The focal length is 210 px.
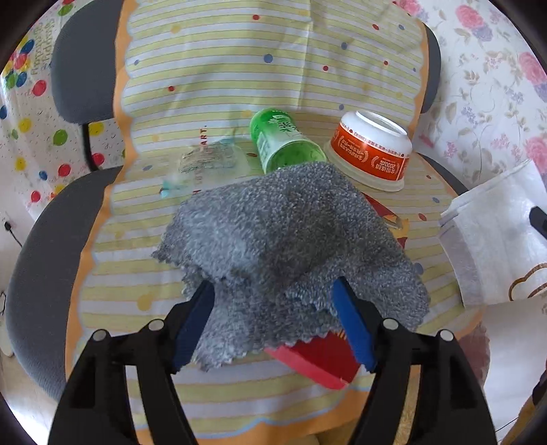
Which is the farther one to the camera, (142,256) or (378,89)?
(378,89)

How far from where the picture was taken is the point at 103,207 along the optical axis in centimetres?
19.8

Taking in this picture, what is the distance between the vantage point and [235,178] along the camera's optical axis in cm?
23.0

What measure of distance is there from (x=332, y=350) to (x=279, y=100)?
0.32m

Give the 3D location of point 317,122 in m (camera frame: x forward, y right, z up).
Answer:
(0.321, 0.075, 0.185)

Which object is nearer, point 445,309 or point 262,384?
point 262,384

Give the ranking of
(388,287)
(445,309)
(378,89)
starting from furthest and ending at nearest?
(378,89)
(445,309)
(388,287)

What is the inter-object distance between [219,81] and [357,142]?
7.97 inches

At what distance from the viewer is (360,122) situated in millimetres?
228

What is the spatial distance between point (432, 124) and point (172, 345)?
81.7 centimetres

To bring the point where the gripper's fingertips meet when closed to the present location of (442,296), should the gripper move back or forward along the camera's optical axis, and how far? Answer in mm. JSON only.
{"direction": "forward", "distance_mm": 27}

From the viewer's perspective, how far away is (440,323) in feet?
0.46

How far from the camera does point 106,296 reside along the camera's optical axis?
13.4 centimetres

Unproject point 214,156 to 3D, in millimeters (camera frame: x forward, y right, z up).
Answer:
(264, -79, 101)

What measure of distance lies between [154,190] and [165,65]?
17.5cm

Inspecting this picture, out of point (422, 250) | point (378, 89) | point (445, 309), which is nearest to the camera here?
point (445, 309)

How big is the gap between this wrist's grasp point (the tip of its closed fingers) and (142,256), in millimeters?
123

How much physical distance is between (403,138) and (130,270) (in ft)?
1.14

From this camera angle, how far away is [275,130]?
0.22 metres

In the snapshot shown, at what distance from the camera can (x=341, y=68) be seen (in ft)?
0.82

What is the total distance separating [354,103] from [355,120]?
115 mm

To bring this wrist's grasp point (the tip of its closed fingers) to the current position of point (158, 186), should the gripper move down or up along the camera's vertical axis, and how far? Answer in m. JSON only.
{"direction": "up", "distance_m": 0.089}

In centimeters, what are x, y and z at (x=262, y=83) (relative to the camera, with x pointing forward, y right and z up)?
(24.6, -1.5, 21.0)

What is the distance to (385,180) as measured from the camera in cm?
24.6

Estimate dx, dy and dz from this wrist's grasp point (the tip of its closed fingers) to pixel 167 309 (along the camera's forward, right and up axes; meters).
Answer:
(0.005, -0.079, -0.024)

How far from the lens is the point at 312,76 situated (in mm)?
255

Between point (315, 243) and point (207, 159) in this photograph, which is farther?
point (207, 159)
